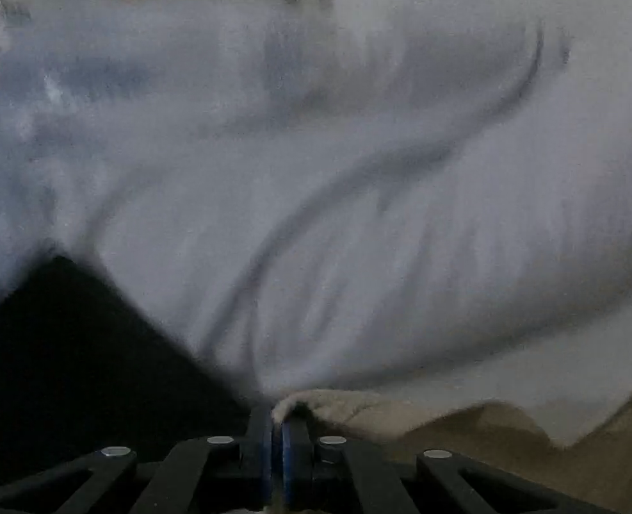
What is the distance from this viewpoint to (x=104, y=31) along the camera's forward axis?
0.430 m

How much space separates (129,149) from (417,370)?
0.929 ft

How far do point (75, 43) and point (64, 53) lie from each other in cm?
1.5

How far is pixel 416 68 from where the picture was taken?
1.588ft

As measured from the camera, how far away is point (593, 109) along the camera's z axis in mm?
354

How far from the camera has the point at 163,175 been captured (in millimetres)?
341

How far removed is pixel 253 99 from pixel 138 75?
0.393 feet

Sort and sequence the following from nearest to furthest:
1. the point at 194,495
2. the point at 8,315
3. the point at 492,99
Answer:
the point at 194,495
the point at 8,315
the point at 492,99

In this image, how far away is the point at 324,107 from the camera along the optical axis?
43.7 centimetres

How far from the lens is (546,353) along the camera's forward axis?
366mm

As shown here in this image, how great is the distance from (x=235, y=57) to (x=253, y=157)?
6.16 inches

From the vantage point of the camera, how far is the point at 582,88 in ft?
1.230

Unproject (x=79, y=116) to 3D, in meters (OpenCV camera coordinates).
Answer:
(-0.207, -0.129, 0.376)

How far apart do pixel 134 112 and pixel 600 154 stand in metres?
0.400

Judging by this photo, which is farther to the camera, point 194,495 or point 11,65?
point 11,65

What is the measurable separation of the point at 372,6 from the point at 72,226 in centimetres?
39.4

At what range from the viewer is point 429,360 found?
34.5 centimetres

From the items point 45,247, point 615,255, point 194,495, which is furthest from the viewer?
point 615,255

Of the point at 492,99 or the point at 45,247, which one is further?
the point at 492,99

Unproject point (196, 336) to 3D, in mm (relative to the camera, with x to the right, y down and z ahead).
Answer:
(-77, 52, 302)

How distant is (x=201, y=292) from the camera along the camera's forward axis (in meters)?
0.306

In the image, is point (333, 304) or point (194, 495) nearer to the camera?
point (194, 495)

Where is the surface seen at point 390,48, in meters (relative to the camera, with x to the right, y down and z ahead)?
(0.083, -0.224, 0.475)
